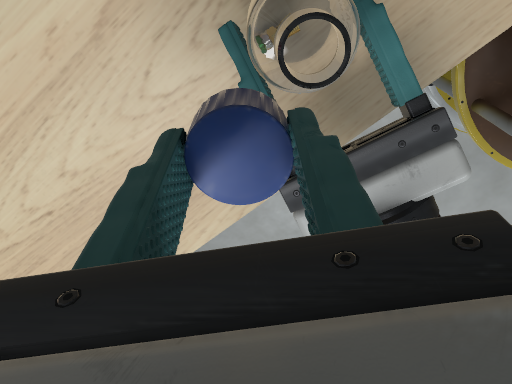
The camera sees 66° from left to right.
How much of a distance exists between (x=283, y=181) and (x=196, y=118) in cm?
4.6

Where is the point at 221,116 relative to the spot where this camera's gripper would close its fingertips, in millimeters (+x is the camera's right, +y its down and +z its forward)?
(-6, -8, -24)

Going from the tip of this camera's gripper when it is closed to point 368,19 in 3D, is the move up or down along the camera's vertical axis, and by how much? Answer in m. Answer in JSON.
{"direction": "up", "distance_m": 0.081}

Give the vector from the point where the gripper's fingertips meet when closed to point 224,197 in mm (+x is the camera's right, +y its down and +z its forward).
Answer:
(-7, 25, -5)

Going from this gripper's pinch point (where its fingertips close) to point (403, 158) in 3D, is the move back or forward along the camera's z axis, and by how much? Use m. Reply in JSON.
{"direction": "forward", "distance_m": 0.058}

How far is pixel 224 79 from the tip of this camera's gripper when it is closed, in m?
0.17

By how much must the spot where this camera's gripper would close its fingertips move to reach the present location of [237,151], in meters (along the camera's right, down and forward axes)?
(0.000, 0.006, -0.016)

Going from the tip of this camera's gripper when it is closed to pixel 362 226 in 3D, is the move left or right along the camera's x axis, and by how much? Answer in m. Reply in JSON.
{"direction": "right", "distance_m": 0.033}

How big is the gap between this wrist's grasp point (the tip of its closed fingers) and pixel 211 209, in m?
0.23

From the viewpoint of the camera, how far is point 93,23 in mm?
318

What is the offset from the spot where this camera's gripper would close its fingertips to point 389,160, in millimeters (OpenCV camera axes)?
(90, 3, 60)

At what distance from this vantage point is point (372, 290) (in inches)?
2.44

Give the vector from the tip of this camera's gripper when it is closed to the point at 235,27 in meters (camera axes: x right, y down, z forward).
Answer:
(-0.006, -0.083, 0.072)

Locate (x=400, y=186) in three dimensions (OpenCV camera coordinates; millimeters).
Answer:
(89, -3, 246)

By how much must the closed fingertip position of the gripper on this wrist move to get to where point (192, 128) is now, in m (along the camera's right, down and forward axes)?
(-0.019, -0.003, -0.021)

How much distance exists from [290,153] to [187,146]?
0.143ft

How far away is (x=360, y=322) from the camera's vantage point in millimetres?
56

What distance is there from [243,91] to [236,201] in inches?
1.94

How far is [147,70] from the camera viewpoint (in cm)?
33.7

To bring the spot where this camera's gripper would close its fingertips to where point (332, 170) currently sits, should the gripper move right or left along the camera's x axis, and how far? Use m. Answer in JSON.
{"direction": "right", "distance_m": 0.030}
